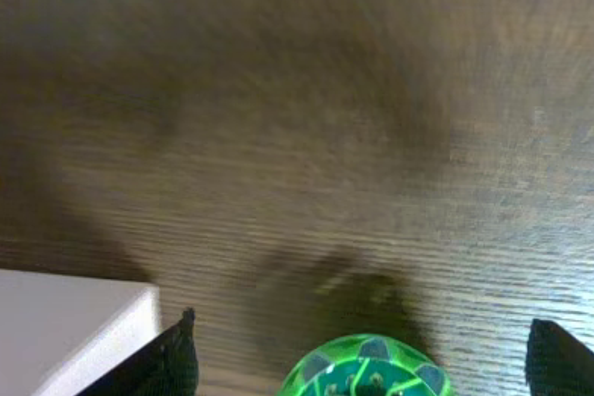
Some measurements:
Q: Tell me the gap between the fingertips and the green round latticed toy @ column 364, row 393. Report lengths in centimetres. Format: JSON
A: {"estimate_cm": 2}
